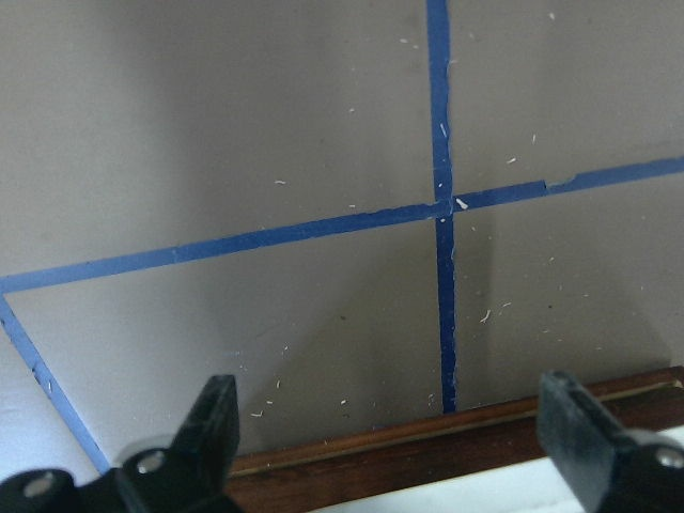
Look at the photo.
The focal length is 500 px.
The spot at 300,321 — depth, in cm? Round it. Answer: Roughly 29 cm from the viewpoint.
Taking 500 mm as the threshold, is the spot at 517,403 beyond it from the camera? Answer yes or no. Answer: No
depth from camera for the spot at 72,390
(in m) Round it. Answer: It's roughly 0.30 m from the lens.
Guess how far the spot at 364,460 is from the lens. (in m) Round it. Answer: Approximately 0.32 m.
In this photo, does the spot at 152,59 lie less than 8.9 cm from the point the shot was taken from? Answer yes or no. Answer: No
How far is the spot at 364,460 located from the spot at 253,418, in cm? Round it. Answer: The distance is about 8 cm.
